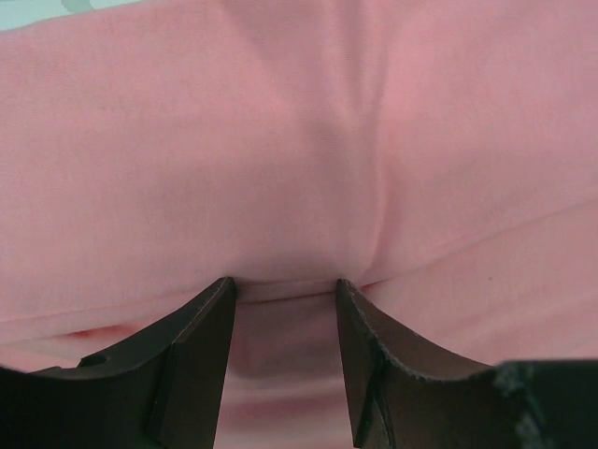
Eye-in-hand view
extra depth of the spot at (x=322, y=410) over the spot at (x=220, y=67): 3 cm
farther one between the spot at (x=193, y=16) and the spot at (x=552, y=333): The spot at (x=552, y=333)
Euclidean distance the spot at (x=437, y=92) to the spot at (x=193, y=16): 9 cm
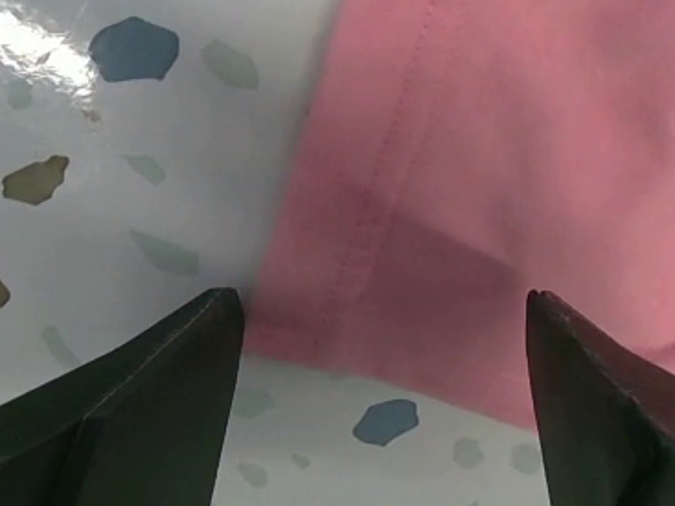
extra depth of the spot at (x=407, y=153) over the spot at (x=138, y=457): 5 cm
farther one between the spot at (x=61, y=343) and the spot at (x=21, y=481): The spot at (x=61, y=343)
Euclidean distance the spot at (x=138, y=457) to the spot at (x=21, y=481): 3 cm
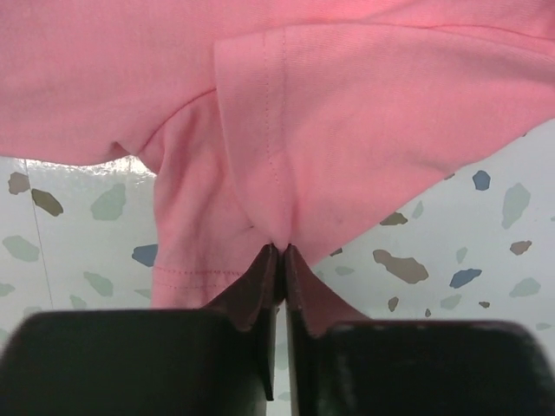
farther one between the spot at (x=45, y=220) and the spot at (x=342, y=40): The spot at (x=45, y=220)
Euclidean distance the spot at (x=380, y=68) to the spot at (x=45, y=220): 15 cm
